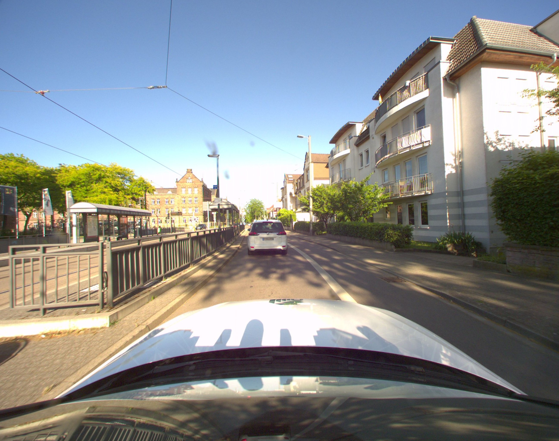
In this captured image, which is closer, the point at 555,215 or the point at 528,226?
the point at 555,215

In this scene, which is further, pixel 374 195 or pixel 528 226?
pixel 374 195

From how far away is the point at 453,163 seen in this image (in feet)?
36.4

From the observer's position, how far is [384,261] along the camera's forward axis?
24.6 ft

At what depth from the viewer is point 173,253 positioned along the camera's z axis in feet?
16.5

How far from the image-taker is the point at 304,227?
23.3 meters

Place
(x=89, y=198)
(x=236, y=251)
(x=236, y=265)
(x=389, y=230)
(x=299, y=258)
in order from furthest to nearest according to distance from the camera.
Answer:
(x=89, y=198), (x=236, y=251), (x=389, y=230), (x=299, y=258), (x=236, y=265)

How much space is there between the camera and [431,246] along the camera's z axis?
10.1 metres

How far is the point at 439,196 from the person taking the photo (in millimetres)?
11444

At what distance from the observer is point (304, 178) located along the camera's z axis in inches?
1694

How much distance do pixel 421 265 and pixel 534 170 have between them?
3.51 m

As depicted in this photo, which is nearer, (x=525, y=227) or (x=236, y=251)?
(x=525, y=227)

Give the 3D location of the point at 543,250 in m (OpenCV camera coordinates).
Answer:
(5.50, 0.65, 4.43)

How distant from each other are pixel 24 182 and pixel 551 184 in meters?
59.0

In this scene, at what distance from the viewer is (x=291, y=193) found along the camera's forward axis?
50854 millimetres

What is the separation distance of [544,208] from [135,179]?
48.6m

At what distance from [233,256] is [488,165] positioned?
12.6 m

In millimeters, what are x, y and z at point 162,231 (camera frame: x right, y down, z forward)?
(-17505, 1736, 30311)

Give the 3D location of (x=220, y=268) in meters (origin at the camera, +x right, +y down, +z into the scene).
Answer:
(-2.02, 1.59, 6.77)

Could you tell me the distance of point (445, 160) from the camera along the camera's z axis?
1103 centimetres

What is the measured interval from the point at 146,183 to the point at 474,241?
154 ft

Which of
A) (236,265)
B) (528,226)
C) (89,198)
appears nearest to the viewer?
(528,226)

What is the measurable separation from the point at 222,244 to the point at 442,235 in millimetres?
11632
